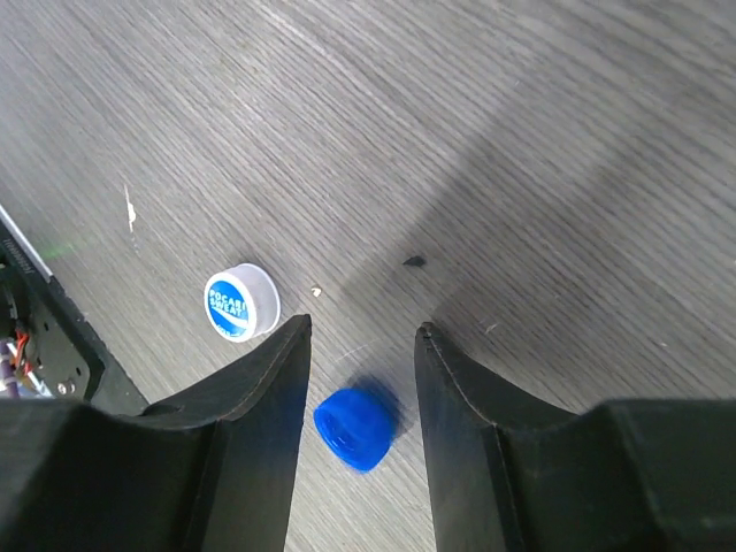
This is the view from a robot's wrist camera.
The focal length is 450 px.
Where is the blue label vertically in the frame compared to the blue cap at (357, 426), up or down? up
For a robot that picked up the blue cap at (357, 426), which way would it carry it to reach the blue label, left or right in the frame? left
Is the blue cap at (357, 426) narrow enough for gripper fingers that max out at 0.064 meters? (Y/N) Y
